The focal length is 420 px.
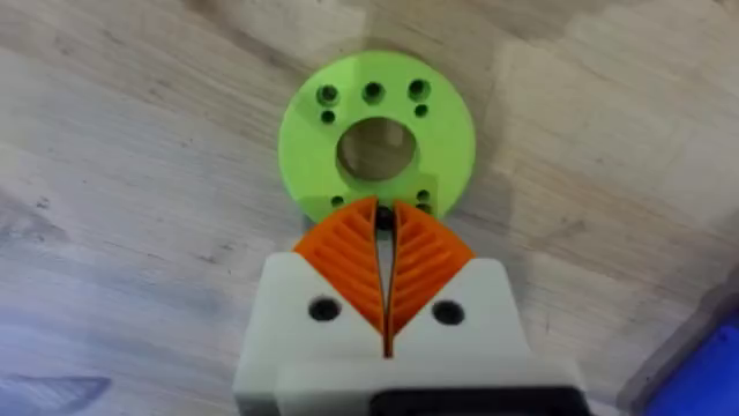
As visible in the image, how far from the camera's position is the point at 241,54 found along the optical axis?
7.46 inches

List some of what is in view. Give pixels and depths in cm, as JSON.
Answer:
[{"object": "lime-green disc", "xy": [375, 132], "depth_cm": 20.6}]

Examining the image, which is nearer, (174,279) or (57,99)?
(57,99)

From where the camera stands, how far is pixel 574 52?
0.640 feet

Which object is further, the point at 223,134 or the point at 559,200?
the point at 559,200

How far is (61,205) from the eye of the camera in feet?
0.71

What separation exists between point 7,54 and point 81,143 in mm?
46

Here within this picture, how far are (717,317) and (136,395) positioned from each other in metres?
0.37

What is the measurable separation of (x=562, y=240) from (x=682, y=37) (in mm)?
113

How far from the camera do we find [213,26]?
0.18 meters

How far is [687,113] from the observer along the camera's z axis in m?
0.21

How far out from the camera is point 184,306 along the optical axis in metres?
0.24

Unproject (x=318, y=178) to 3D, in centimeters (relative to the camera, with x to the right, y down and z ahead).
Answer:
(-2.7, -1.1, 20.2)

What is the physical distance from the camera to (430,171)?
204 mm

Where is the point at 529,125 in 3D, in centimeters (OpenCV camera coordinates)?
(7.6, -3.8, 20.9)

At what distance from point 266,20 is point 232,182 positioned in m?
0.08

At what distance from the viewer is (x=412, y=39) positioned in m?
0.19

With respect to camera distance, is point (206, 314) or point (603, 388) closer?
point (206, 314)
